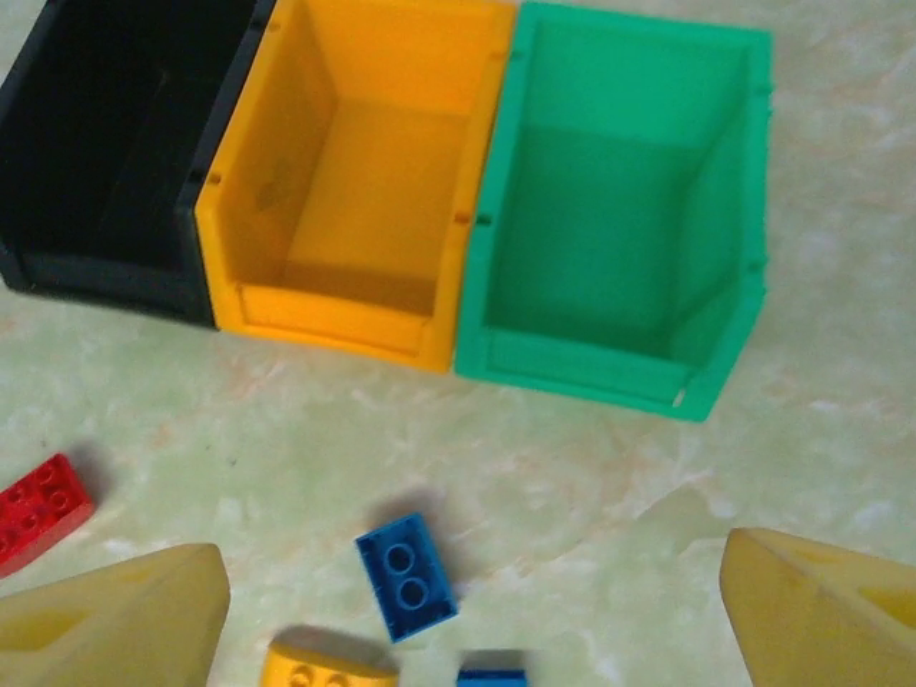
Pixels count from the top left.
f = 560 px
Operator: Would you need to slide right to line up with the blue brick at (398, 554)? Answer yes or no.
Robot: No.
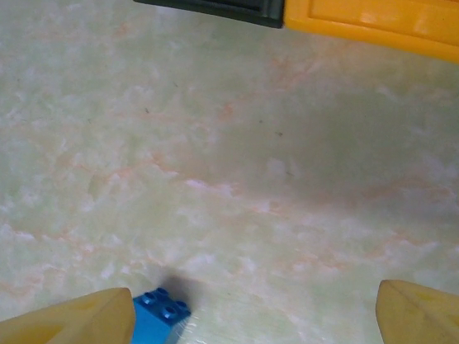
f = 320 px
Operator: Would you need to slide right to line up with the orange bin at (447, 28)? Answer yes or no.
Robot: Yes.
